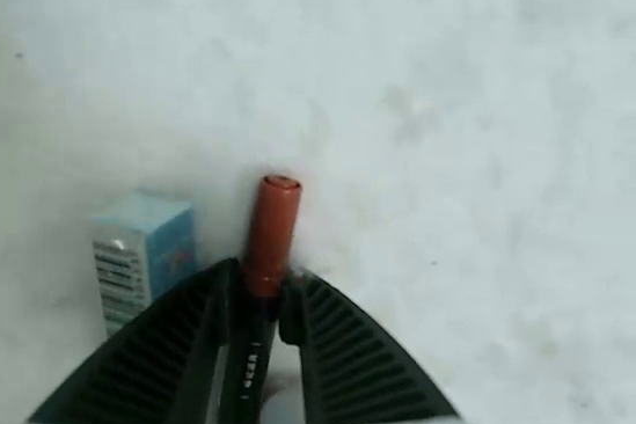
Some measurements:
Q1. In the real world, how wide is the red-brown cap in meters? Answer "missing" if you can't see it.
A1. The width across the red-brown cap works out to 0.011 m.

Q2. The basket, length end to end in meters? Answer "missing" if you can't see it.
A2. missing

